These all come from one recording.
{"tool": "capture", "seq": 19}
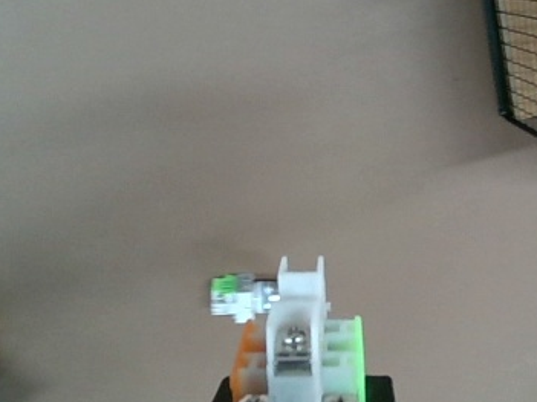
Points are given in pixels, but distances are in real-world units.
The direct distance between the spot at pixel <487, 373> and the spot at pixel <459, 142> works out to 25.2 cm.
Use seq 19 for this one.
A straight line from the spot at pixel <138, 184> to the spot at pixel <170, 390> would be 21.2 cm long.
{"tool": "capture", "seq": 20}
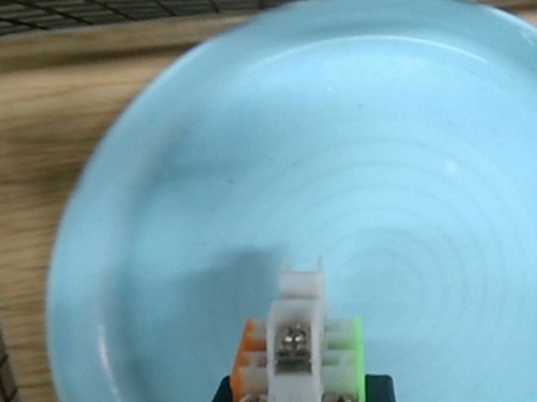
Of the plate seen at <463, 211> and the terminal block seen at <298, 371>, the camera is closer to the terminal block.
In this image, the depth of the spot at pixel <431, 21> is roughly 15.7 cm.
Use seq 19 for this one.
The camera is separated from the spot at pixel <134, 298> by 55.9 cm.
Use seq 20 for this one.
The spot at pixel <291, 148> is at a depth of 17.3 cm.
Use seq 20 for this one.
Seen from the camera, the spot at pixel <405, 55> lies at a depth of 16.5 cm.
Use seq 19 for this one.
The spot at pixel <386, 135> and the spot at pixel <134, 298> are 27.1 cm apart.
